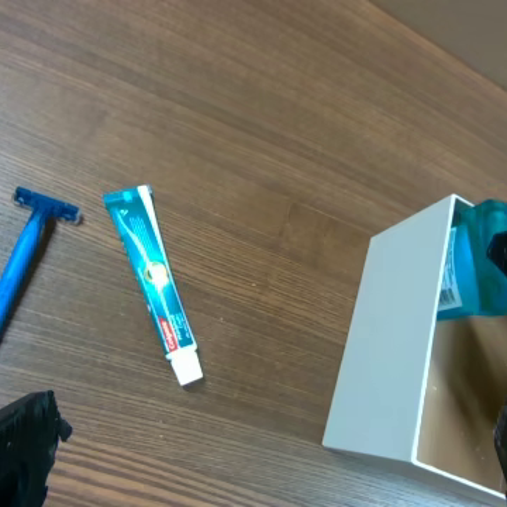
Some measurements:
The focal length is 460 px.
(1) Turn this picture upside down. Is the teal laminate toothpaste tube at (130, 203) then on the left or right of the blue razor at (48, 209)?
Solution: left
(2) If this image had been mistakenly mirrored left-to-right, on which side of the blue razor at (48, 209) would the teal laminate toothpaste tube at (130, 203) appear, left or right?
Solution: left
